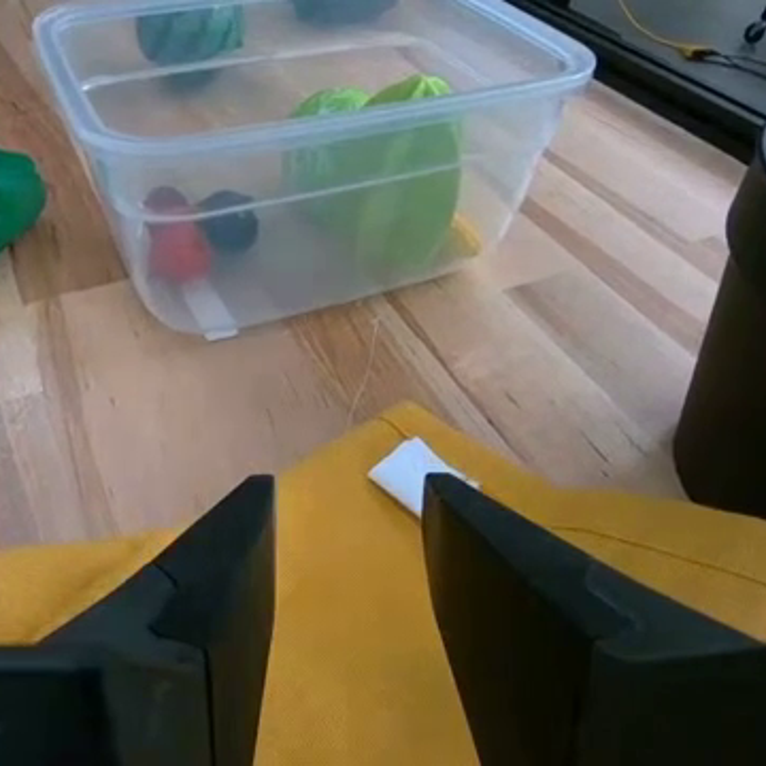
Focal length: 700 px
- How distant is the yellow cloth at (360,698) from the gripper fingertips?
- Estimated at 0.075 meters.
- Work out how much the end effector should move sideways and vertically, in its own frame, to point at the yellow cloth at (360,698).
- Move 0.006 meters right and 0.069 meters down.
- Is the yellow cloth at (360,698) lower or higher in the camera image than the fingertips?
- In the camera image, the yellow cloth at (360,698) appears lower than the fingertips.
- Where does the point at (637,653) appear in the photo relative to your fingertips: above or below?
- The point at (637,653) appears below the fingertips in the photo.
